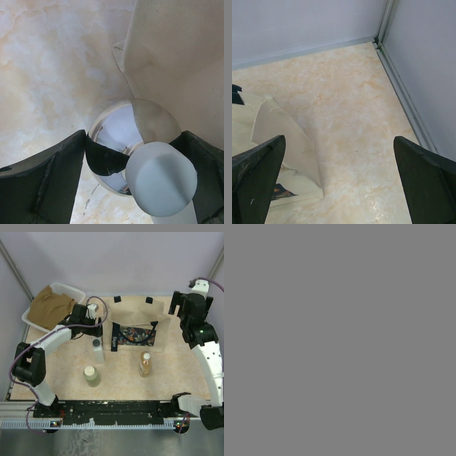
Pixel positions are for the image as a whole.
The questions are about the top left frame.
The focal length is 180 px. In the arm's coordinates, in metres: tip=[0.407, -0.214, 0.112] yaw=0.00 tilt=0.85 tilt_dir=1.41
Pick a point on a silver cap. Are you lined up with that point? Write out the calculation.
Silver cap: pixel (161, 177)
Going straight down, the gripper lands at: (134, 135)
Error right in the picture ~ 0.000 m
Error up in the picture ~ -0.007 m
Picture right, in the arm's axes = (cos(yaw), sin(yaw)) = (cos(0.00), sin(0.00)) = (1.000, 0.000)
Picture up, in the arm's axes = (-sin(yaw), cos(yaw)) = (0.000, 1.000)
Move = error right * picture right + error up * picture up = 0.000 * (1.000, 0.000) + (-0.007) * (0.000, 1.000) = (0.000, -0.007) m
Goal = tip + move = (0.407, -0.214) + (0.000, -0.007) = (0.407, -0.221) m
Length of the move = sqrt(0.000**2 + (-0.007)**2) = 0.007 m
Lined up (within 0.02 m)? 0.007 < 0.02, so yes
